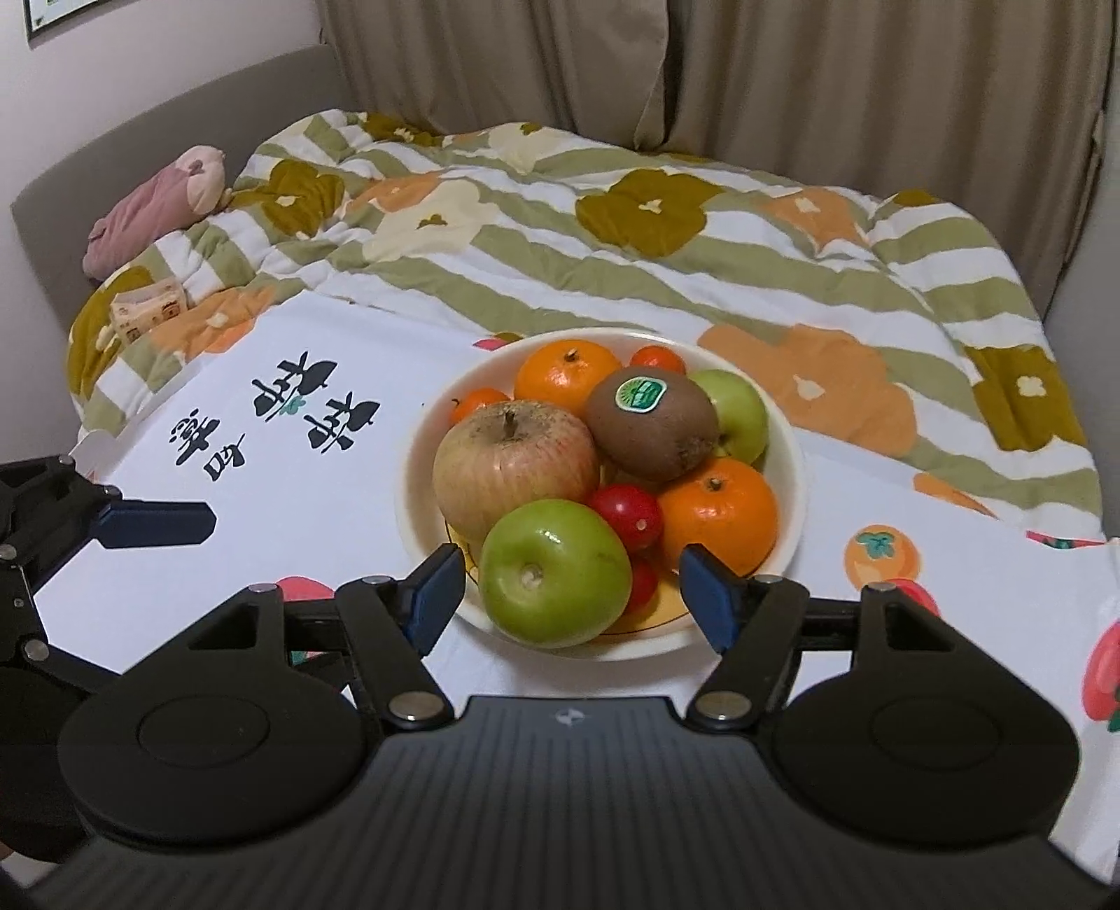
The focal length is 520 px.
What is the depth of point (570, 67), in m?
1.031
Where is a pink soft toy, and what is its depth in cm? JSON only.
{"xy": [184, 191], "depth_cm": 79.4}
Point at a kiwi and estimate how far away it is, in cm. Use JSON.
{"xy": [651, 418], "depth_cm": 20.7}
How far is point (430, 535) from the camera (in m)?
0.230
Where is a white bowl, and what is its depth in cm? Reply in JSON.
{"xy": [421, 526], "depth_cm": 23.1}
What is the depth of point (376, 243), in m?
0.881
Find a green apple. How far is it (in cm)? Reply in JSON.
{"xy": [554, 567], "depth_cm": 16.2}
